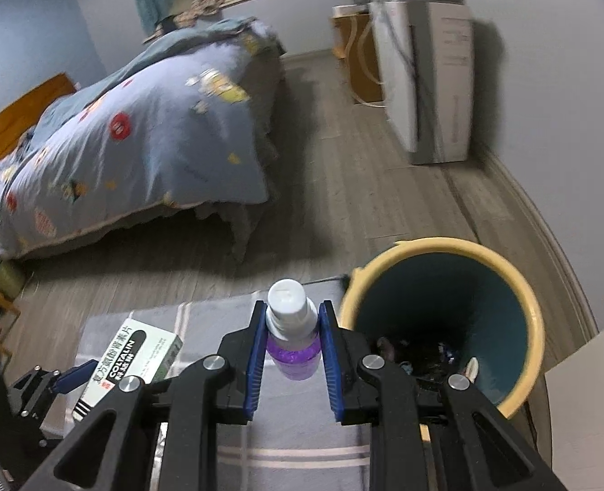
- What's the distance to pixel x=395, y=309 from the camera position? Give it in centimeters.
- 41.9 centimeters
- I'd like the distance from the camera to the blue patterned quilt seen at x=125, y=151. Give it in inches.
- 23.4 inches
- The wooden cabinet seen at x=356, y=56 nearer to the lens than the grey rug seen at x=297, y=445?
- No
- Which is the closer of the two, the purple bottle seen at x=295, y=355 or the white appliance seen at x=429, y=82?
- The purple bottle
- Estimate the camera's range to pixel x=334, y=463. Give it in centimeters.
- 22.9 centimeters
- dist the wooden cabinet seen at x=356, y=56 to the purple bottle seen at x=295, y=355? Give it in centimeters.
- 146.8 centimeters
